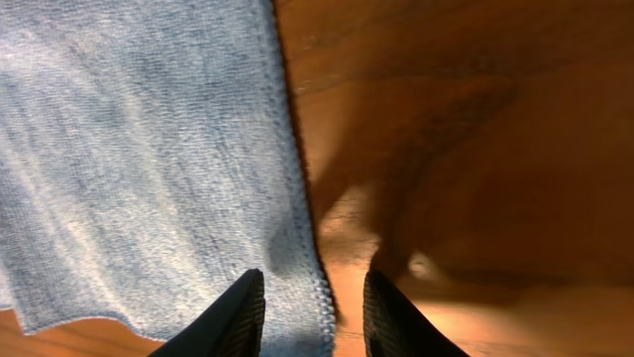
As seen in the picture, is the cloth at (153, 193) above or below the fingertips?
Above.
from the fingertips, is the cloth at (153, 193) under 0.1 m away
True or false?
True.
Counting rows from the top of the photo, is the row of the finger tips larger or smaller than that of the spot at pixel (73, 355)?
Smaller.
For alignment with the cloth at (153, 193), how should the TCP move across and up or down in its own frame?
0.055 m left and 0.021 m up.
